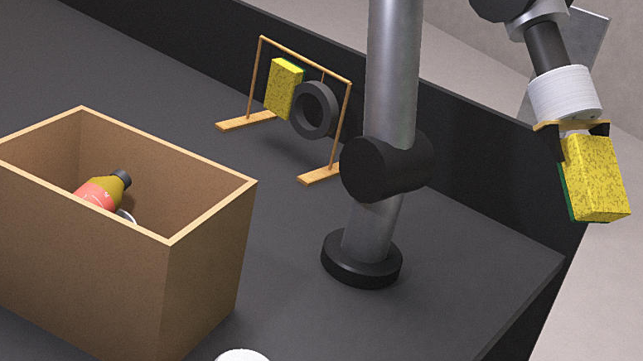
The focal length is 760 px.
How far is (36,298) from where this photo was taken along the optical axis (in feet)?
3.257

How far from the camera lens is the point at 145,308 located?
909mm

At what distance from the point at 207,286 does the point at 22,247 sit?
0.783 ft

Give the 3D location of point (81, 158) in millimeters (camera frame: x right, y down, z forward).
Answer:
(-358, -33, 1133)

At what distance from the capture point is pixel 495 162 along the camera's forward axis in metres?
1.476

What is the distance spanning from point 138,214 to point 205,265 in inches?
8.24

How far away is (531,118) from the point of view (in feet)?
9.087

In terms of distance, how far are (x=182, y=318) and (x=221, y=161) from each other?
57.8 cm

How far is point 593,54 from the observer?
8.445 ft

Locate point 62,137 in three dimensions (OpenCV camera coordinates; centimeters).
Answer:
(-36.8, -6.1, 108.0)

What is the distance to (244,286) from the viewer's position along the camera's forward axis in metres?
1.175

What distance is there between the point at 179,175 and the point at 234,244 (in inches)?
5.05

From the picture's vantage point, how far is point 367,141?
1.132 m

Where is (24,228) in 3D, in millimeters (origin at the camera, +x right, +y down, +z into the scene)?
(-372, 60, 951)

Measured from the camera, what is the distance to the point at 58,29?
1.920 meters

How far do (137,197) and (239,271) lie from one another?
18.8 cm

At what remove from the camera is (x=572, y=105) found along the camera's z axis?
3.008ft

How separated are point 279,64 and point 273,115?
0.691 ft
